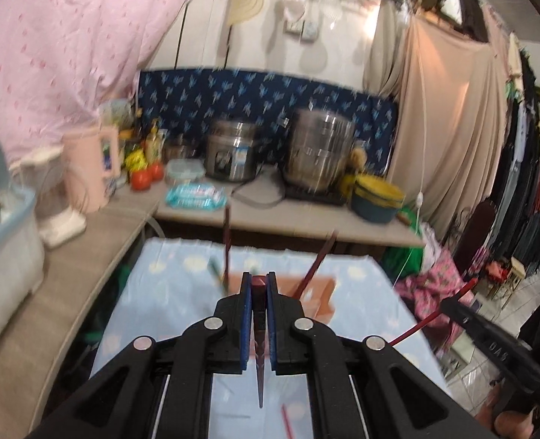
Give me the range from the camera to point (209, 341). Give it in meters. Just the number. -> 0.070
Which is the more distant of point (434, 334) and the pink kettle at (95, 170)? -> point (434, 334)
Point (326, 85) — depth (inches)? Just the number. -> 41.1
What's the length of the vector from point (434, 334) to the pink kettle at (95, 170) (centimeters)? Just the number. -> 150.4
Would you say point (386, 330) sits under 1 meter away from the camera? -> yep
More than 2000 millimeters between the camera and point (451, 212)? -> nope
